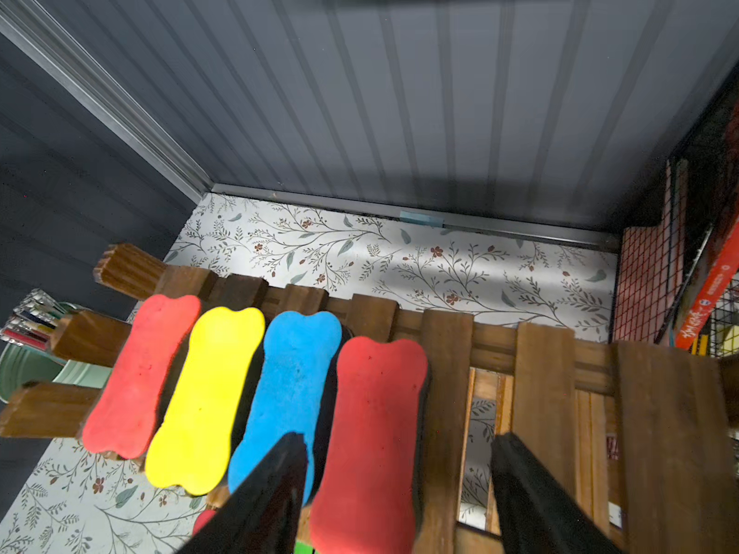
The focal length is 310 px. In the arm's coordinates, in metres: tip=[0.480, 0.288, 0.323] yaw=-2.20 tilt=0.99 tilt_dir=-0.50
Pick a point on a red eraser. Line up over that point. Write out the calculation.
Red eraser: pixel (361, 510)
Spot straight below the gripper: (413, 450)
Error right in the picture ≈ -0.018 m
Error up in the picture ≈ -0.017 m
Picture right, in the arm's axes = (cos(yaw), sin(yaw)) = (cos(-2.20), sin(-2.20)) = (-0.589, -0.808)
Picture up, in the arm's axes = (-sin(yaw), cos(yaw)) = (0.808, -0.589)
Move = error right · picture right + error up · picture up = -0.018 · (-0.589, -0.808) + (-0.017) · (0.808, -0.589) = (-0.003, 0.025) m
New position = tip + move = (0.480, 0.288) + (-0.003, 0.025) = (0.477, 0.313) m
Distance to move = √((-0.003)² + 0.025²) = 0.025 m
Lined up to begin with (within 0.02 m)? 0.025 ≥ 0.02, so no
